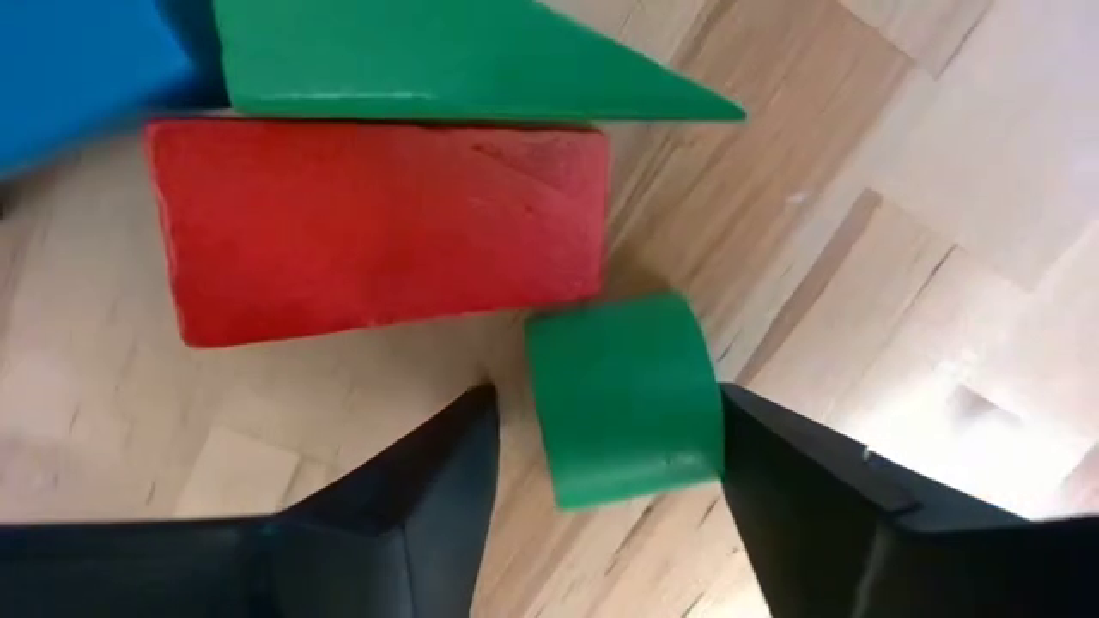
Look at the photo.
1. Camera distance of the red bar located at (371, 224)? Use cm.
Approximately 7.5 cm.
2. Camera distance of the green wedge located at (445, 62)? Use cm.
Approximately 6.1 cm.
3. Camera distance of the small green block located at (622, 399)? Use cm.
Approximately 8.9 cm.
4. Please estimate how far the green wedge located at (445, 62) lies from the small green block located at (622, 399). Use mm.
Approximately 55 mm.
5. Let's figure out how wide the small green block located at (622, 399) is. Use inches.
Approximately 1.1 in.
